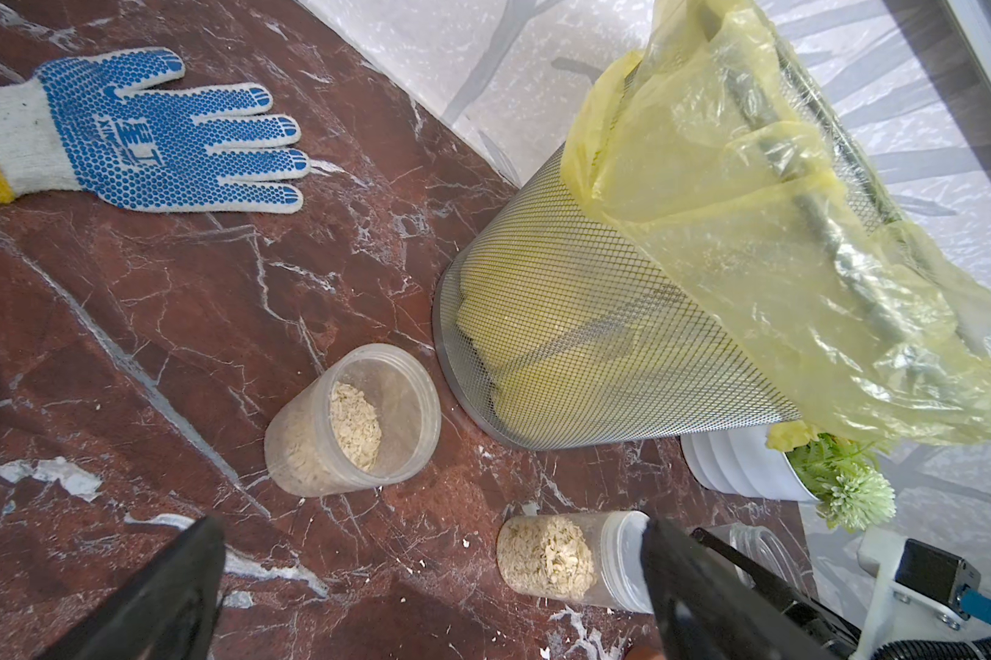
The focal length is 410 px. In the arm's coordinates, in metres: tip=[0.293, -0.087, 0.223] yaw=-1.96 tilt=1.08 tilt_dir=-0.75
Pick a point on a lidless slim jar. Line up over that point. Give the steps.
Lidless slim jar: pixel (354, 420)
Where the gripper would land: (245, 547)
Error right in the image ≈ 0.040 m
Error up in the image ≈ 0.066 m
Image right, in the arm's axes = (cos(yaw), sin(yaw)) = (cos(-1.96), sin(-1.96)) = (-0.379, -0.925)
Image up, in the arm's axes = (-sin(yaw), cos(yaw)) = (0.925, -0.379)
Move = error right × image right + error up × image up = 0.040 × (-0.379, -0.925) + 0.066 × (0.925, -0.379) = (0.046, -0.062) m
Goal = tip + move = (0.293, -0.087) + (0.046, -0.062) = (0.339, -0.149) m
Distance to move = √(0.046² + (-0.062)²) = 0.077 m
Lined up before moving (within 0.02 m)? 0.077 ≥ 0.02, so no
